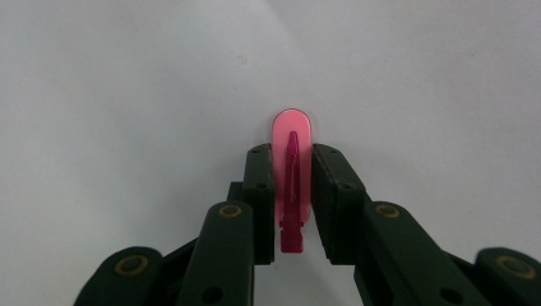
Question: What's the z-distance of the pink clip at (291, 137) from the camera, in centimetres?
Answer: Its depth is about 8.7 cm.

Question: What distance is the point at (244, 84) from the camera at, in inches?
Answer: It's roughly 4.2 in from the lens.

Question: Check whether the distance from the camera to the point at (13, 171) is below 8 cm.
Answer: No

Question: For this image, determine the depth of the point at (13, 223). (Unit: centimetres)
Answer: 11.8 cm or so.

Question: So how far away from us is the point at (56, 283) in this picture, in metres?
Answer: The depth is 0.120 m.

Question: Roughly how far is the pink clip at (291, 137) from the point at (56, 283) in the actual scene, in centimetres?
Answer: Around 12.2 cm, point to point.

